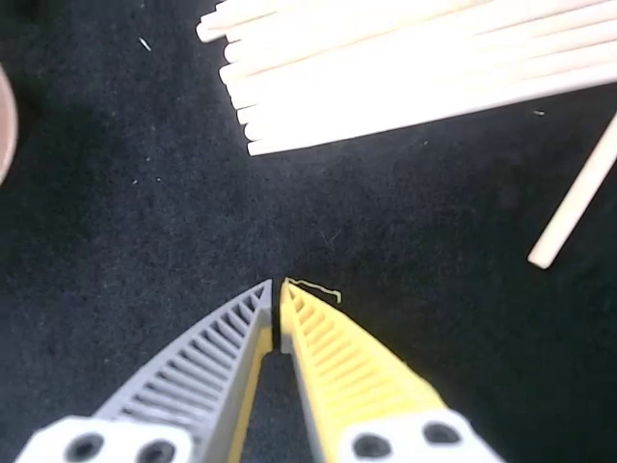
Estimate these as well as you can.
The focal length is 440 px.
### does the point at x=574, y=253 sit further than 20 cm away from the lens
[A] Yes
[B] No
[B]

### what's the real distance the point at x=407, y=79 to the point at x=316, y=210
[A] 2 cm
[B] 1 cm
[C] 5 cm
[C]

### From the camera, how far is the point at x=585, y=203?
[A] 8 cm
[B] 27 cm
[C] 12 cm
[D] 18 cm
[C]

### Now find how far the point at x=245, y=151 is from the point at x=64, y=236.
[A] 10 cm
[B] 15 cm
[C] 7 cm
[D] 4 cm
[C]

